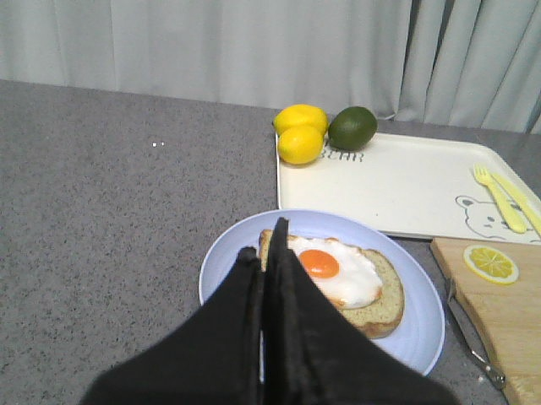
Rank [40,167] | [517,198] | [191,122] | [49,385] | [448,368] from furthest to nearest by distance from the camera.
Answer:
[191,122]
[517,198]
[40,167]
[448,368]
[49,385]

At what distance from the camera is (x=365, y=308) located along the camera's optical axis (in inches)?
14.97

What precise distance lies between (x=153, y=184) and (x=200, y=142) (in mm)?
132

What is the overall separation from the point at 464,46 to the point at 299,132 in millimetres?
377

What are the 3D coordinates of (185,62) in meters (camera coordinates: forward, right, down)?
(0.736, -0.152, -0.214)

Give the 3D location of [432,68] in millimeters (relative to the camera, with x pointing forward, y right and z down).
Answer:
(766, 296, -211)

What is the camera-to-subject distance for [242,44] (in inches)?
28.40

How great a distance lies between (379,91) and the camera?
2.565ft

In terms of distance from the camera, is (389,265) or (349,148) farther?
(349,148)

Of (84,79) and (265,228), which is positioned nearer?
(265,228)

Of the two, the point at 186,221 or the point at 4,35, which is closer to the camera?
the point at 186,221

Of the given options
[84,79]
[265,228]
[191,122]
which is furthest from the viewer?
[84,79]

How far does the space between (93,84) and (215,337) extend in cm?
77.8

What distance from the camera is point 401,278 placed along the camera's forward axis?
0.425 meters

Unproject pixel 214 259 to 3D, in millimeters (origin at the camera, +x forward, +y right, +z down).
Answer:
(407, -56, 74)

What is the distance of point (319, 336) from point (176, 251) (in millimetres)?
387

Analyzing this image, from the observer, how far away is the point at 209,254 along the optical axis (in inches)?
15.81

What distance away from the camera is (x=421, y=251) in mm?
492

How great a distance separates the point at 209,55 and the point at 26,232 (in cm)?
42.8

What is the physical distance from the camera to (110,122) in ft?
2.166

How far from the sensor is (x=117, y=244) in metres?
0.443

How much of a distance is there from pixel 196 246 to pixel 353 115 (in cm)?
33.7

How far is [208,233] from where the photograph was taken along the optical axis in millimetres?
474
